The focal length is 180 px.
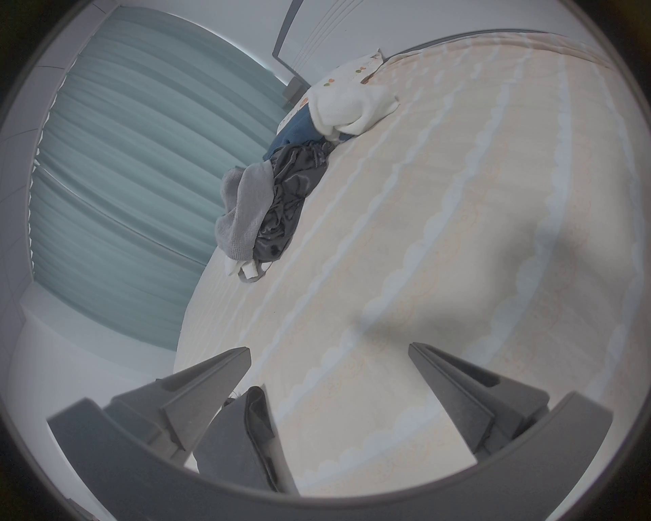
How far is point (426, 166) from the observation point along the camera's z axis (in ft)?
0.50

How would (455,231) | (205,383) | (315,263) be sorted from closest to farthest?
(205,383), (455,231), (315,263)

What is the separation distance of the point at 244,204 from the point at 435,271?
270 mm

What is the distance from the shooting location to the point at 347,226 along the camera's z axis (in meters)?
0.20

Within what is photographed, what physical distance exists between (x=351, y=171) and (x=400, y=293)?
0.667ft

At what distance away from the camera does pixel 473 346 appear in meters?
0.08

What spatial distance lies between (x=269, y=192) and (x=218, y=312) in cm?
37.1

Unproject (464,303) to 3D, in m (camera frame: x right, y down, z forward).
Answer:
(0.087, 0.027, 0.091)

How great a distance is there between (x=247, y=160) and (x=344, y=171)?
1.33 metres

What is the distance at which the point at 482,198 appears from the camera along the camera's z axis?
0.10 m

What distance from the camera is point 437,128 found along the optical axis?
0.16 m

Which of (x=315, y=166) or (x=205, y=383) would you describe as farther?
(x=315, y=166)

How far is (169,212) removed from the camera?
45.03 inches

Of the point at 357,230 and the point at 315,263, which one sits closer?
the point at 357,230

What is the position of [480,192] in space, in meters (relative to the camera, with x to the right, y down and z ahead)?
(0.121, -0.053, 0.104)

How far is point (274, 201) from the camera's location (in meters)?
0.30

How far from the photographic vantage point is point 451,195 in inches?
4.80

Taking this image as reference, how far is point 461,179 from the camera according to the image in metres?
0.12

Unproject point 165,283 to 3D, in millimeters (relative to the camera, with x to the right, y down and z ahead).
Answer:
(-1627, 228, 1406)

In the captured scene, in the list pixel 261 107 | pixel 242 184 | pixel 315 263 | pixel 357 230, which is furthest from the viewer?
pixel 261 107

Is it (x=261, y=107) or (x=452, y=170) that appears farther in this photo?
(x=261, y=107)

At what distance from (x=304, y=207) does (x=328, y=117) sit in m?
0.17

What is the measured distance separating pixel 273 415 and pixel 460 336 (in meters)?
0.20
